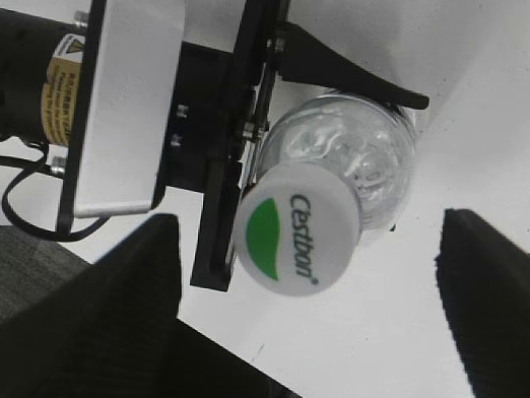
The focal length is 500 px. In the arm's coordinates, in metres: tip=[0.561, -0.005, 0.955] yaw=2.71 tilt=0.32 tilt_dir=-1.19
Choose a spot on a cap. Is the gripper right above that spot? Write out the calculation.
Cap: at (291, 241)
Where the gripper would land: (311, 248)
Gap right in the image ~ -0.005 m
Gap up in the image ~ 0.002 m
Image right, in the arm's axes = (cos(yaw), sin(yaw)) = (cos(2.71), sin(2.71)) = (-0.908, 0.418)
Image up, in the arm's axes = (-sin(yaw), cos(yaw)) = (-0.418, -0.908)
Move = gap right * image right + gap up * image up = -0.005 * (-0.908, 0.418) + 0.002 * (-0.418, -0.908) = (0.004, -0.004) m
Goal = tip + move = (0.561, -0.005) + (0.004, -0.004) = (0.565, -0.009) m
Length of the move = sqrt(0.004**2 + (-0.004)**2) = 0.006 m
Lined up (within 0.02 m)? 0.006 < 0.02, so yes
